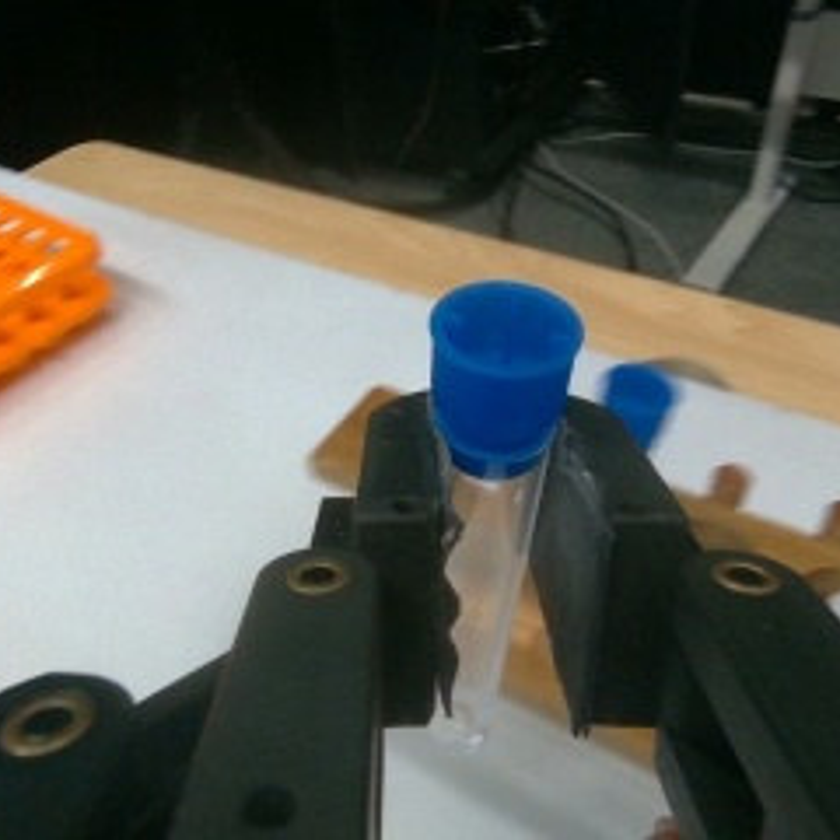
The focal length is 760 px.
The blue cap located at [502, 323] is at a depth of 7.4 centimeters.
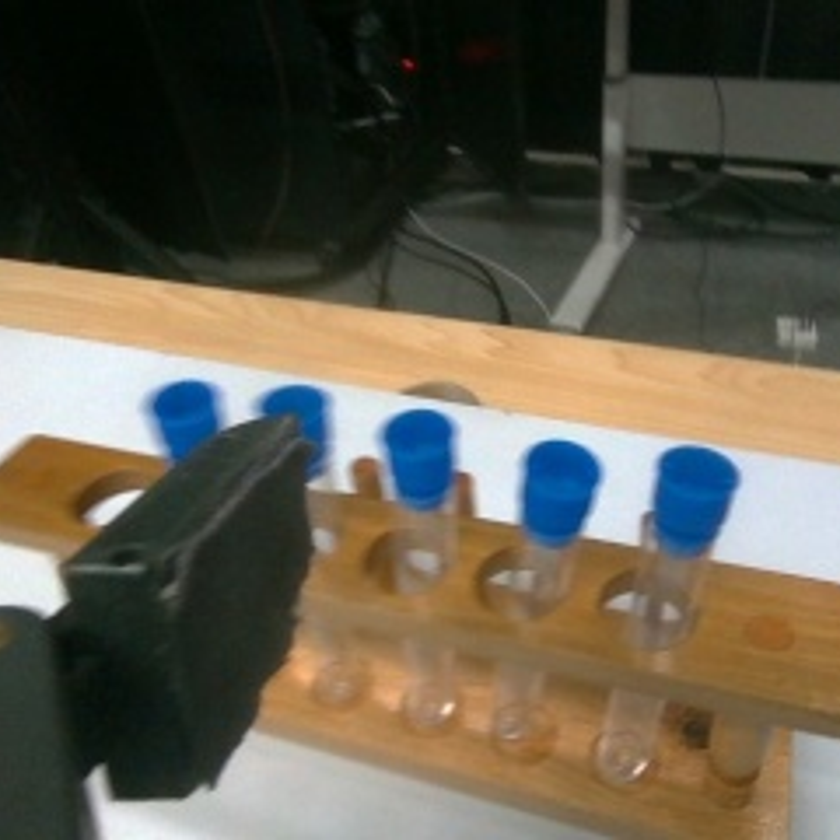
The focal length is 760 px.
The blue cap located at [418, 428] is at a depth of 16.8 centimeters.
